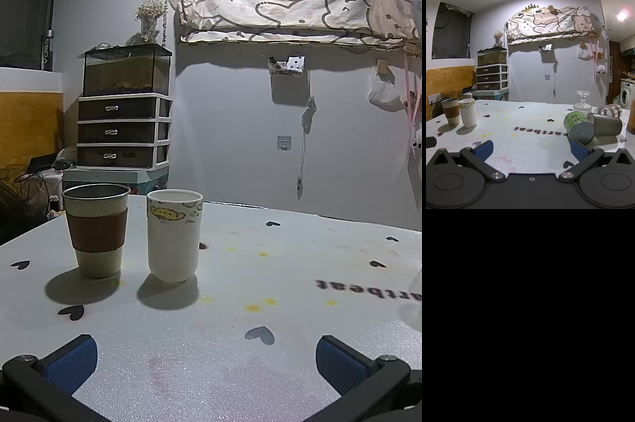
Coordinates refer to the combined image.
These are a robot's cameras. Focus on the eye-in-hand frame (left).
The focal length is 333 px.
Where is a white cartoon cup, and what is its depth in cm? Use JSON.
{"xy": [174, 241], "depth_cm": 35.1}
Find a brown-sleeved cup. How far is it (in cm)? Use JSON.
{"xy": [96, 230], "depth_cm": 34.7}
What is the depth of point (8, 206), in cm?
81.3
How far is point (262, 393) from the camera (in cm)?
22.8
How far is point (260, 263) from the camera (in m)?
0.447
